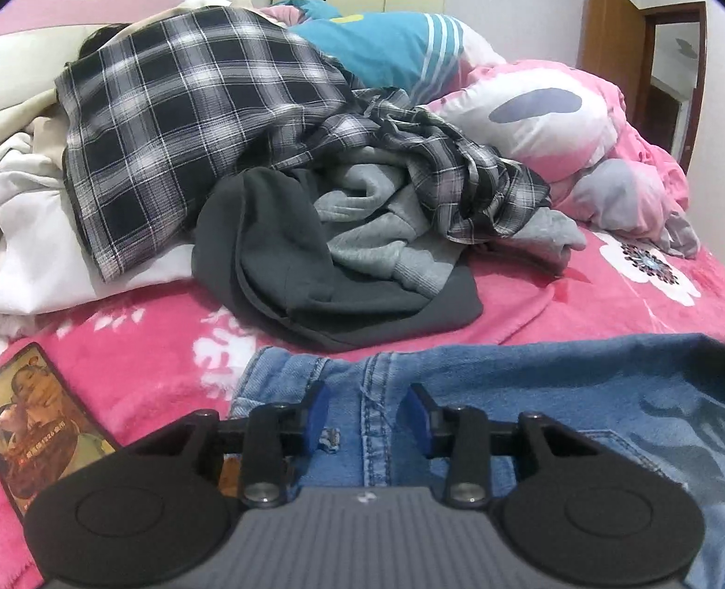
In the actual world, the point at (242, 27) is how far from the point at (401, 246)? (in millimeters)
265mm.
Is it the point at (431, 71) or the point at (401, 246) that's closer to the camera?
The point at (401, 246).
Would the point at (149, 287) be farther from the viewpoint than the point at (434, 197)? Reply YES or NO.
NO.
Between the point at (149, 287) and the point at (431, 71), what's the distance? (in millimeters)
523mm.
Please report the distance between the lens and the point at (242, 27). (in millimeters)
242mm.
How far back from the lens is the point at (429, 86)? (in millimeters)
493mm.
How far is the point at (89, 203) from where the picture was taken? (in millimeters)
178mm.
